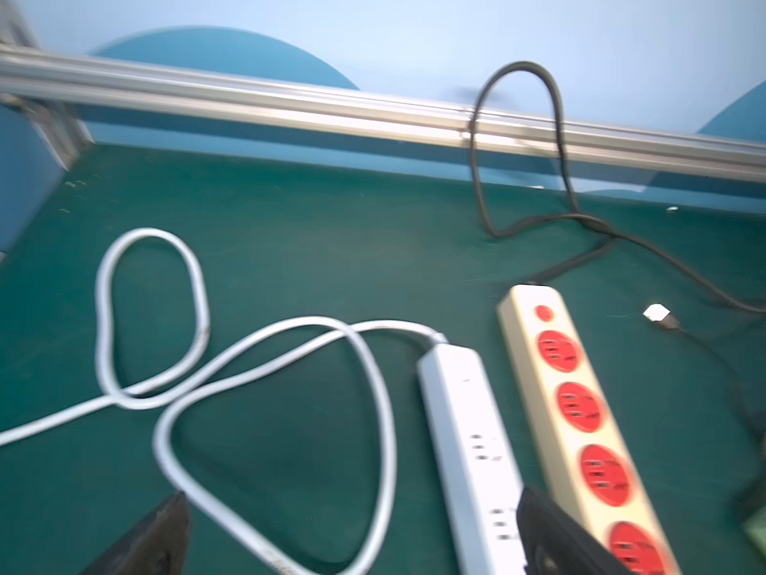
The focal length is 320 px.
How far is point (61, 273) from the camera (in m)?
0.29
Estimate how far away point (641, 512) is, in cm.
20.2
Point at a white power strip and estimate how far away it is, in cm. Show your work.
Location: (467, 432)
Edge pixels: (438, 469), (512, 453)
Span in pixels = sqrt((512 - 438)**2 + (469 - 453)**2) = 76 px
Physical span ~ 5.0 cm
Depth = focal length * physical span / span in pixels = 320 * 5.0 / 76 = 21.1 cm
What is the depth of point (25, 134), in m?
0.37
